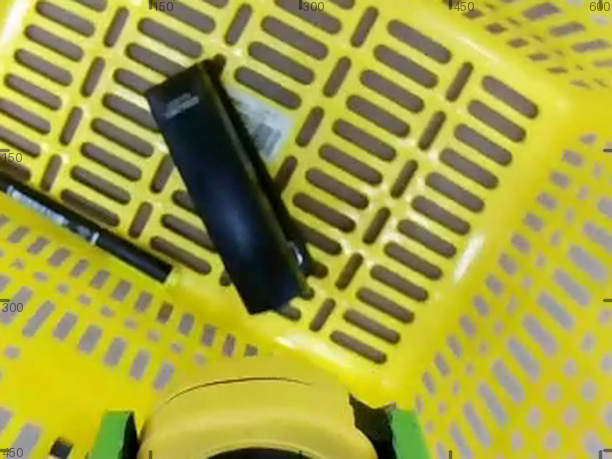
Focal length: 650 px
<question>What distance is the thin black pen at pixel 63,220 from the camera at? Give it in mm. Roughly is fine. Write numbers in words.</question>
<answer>three hundred fifteen millimetres</answer>
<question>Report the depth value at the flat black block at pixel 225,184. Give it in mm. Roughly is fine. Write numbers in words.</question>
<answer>two hundred seventy-four millimetres</answer>
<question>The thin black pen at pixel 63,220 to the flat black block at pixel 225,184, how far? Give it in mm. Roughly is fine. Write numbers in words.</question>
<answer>ninety-eight millimetres</answer>
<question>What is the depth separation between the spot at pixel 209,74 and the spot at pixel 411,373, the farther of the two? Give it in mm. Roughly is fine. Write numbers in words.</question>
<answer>fifty millimetres</answer>
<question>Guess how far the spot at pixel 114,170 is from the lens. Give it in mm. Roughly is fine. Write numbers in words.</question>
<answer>three hundred twenty-two millimetres</answer>
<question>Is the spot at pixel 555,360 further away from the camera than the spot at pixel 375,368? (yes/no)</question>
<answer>no</answer>
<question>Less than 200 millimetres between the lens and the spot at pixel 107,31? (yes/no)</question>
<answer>no</answer>
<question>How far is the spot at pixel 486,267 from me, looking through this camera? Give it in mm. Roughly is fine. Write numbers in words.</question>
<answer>three hundred twenty-four millimetres</answer>
